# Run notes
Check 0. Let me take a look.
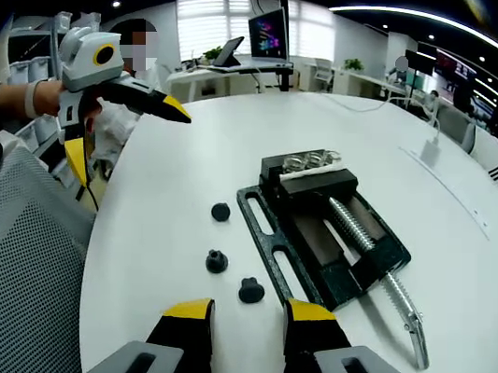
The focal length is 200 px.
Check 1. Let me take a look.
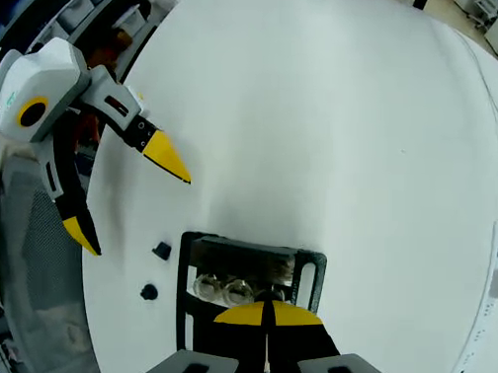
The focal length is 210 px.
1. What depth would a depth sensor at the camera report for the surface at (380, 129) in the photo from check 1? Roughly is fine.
around 180mm
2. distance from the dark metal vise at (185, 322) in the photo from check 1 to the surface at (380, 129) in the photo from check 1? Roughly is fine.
around 285mm
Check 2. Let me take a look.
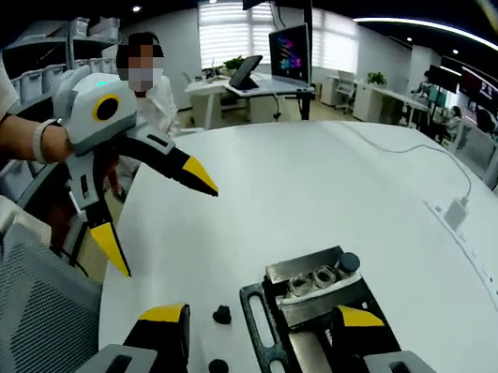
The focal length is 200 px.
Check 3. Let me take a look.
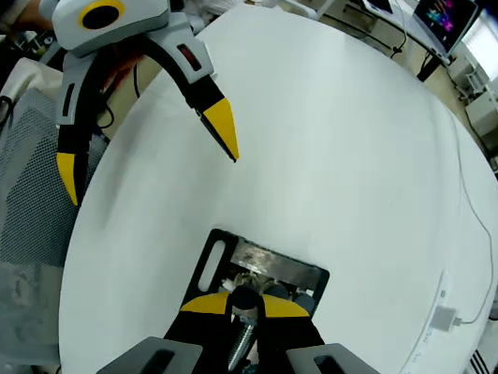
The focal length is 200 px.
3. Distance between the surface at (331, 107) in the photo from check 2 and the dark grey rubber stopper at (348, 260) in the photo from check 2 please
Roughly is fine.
around 4554mm
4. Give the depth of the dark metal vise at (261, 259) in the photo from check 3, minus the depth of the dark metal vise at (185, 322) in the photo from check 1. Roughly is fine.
-24mm
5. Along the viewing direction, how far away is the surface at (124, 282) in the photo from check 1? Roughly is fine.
around 202mm
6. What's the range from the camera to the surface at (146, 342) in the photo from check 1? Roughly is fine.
around 183mm
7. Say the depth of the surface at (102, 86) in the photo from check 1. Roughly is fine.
around 121mm
